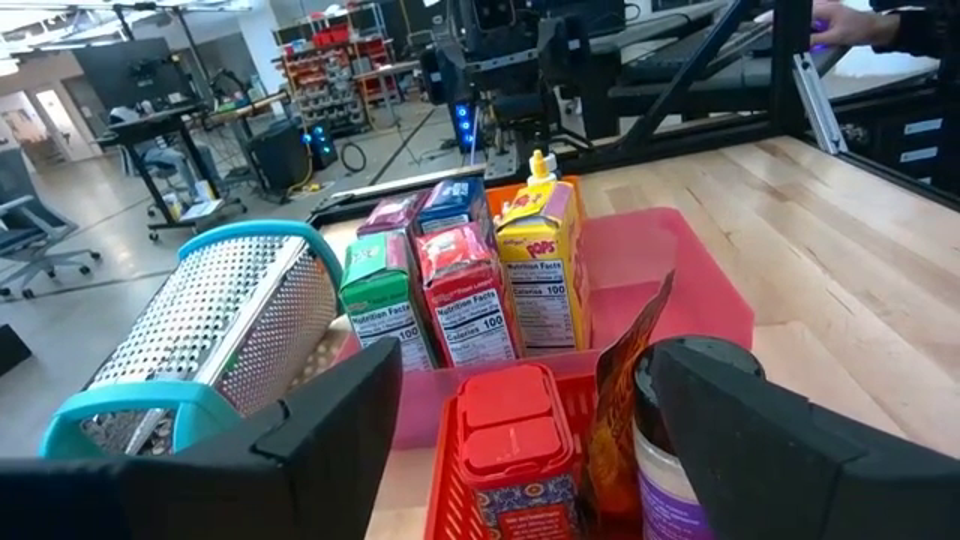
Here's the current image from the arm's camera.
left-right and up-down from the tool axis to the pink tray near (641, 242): 12.3 cm right and 6.0 cm down
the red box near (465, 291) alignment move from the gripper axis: 2.1 cm left and 4.6 cm down
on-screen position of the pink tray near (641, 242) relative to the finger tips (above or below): above
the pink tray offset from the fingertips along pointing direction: 30.4 cm
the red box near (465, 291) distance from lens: 27.0 cm
